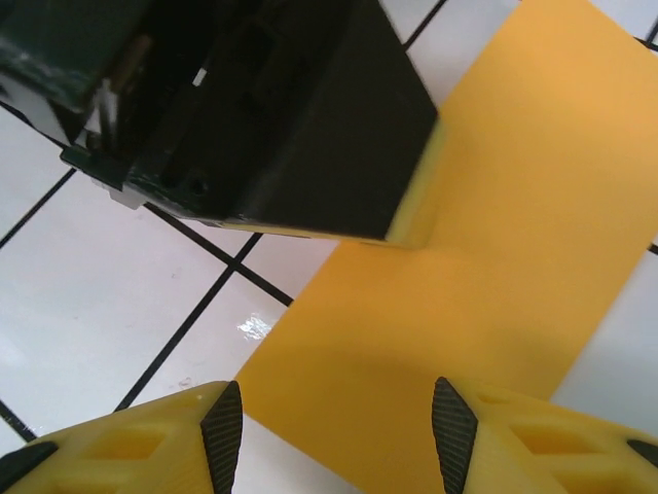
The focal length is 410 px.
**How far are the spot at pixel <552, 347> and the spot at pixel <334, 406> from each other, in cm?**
8.5

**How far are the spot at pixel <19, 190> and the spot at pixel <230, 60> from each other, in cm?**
17.8

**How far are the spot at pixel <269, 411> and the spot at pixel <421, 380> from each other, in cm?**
5.8

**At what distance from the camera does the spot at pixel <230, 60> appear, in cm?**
8.0

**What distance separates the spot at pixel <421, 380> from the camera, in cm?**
15.3

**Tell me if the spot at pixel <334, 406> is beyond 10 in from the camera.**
no

